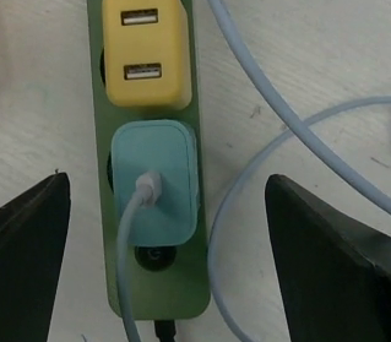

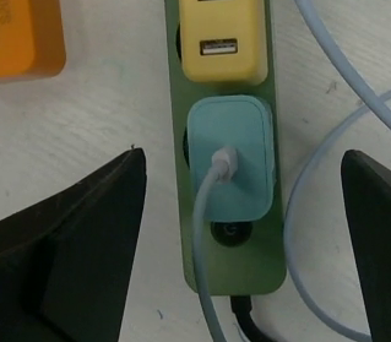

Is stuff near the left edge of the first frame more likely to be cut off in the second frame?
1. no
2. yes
1
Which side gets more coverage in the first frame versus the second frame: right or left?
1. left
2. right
2
